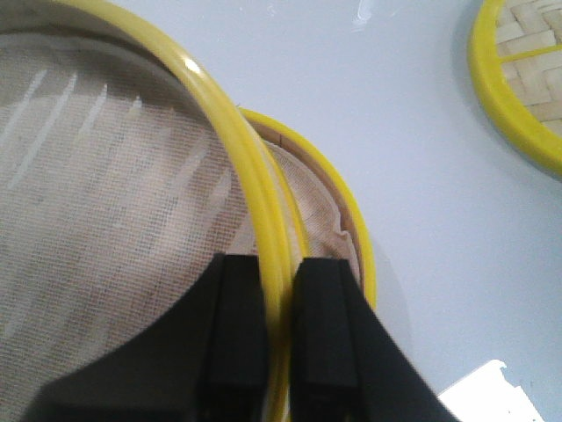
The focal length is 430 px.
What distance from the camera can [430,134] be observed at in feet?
1.105

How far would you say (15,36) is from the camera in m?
0.158

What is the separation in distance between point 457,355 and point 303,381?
24.6 cm

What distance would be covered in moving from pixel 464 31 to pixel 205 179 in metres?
0.315

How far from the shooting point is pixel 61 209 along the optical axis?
6.07 inches

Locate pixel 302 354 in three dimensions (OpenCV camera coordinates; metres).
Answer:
(0.004, 0.030, 0.079)

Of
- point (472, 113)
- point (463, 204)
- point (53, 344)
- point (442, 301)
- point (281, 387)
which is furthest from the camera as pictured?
point (472, 113)

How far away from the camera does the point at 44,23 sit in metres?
0.148

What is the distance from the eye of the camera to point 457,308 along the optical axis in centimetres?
29.1

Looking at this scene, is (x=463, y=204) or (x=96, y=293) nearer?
(x=96, y=293)

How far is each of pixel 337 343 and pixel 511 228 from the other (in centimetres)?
27.6

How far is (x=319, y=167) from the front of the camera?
255 mm

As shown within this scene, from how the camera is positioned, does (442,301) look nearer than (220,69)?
Yes

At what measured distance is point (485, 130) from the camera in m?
0.338

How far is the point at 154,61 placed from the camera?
5.70 inches

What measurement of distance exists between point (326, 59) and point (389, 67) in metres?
0.053

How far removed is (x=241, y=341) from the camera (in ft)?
0.269

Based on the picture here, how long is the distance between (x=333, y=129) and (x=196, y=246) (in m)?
0.216

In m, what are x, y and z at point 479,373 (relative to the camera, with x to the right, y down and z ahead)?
(0.126, 0.116, 0.277)

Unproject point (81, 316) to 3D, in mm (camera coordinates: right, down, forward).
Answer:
(-67, 42, 146)

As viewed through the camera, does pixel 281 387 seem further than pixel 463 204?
No

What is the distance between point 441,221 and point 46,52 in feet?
0.864

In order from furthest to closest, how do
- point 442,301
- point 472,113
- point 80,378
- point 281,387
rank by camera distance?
1. point 472,113
2. point 442,301
3. point 281,387
4. point 80,378
